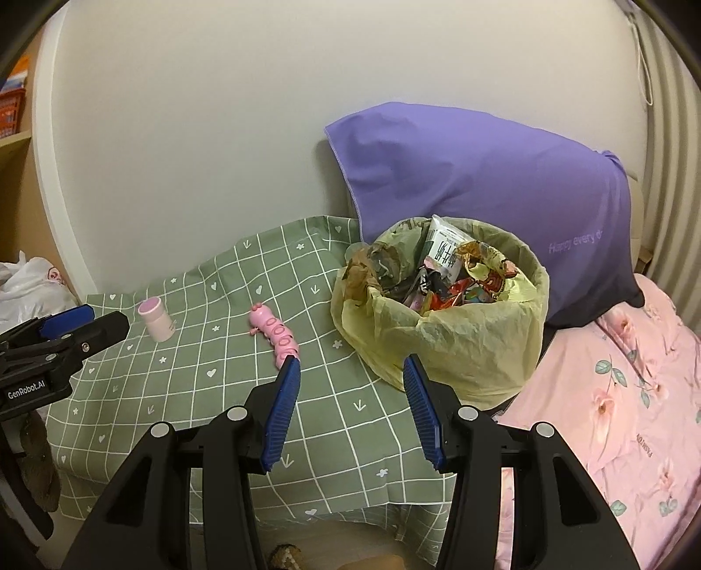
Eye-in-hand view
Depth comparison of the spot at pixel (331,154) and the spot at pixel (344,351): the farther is the spot at pixel (331,154).
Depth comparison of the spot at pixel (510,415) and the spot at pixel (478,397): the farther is the spot at pixel (510,415).
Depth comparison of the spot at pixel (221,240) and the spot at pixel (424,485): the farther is the spot at pixel (221,240).
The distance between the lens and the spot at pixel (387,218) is 41.9 cm.
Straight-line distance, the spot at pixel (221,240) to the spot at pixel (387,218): 31.4 cm.
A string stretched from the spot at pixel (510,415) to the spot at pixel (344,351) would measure 31.9 cm.
